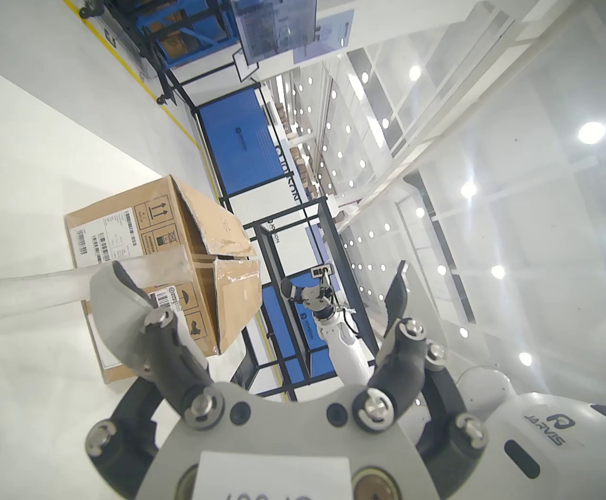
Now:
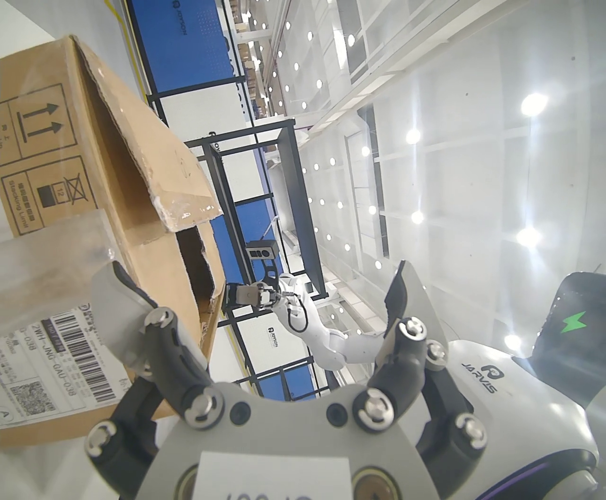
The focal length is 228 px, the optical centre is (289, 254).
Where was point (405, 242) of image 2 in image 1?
[491, 301]
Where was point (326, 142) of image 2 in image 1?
[378, 211]
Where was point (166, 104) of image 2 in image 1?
[233, 201]
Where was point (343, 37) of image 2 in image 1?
[377, 123]
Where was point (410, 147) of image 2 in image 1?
[468, 200]
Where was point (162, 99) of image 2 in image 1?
[230, 199]
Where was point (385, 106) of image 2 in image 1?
[432, 168]
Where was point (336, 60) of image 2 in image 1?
[375, 141]
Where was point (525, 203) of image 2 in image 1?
out of view
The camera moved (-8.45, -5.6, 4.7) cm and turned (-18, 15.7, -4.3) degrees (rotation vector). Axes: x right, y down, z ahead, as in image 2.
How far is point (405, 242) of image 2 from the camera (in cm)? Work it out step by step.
Same point in image 1: (491, 301)
Lens distortion: too large to triangulate
Estimated depth ≈ 545.6 cm
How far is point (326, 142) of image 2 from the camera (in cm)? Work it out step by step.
Same point in image 1: (378, 211)
Lens distortion: small
Without the rotation = (378, 211) rotated by (18, -15.7, 4.3) degrees = (323, 140)
Disparity in x = 323 − 326 = -3 px, too small to triangulate
Estimated depth ≈ 631.9 cm
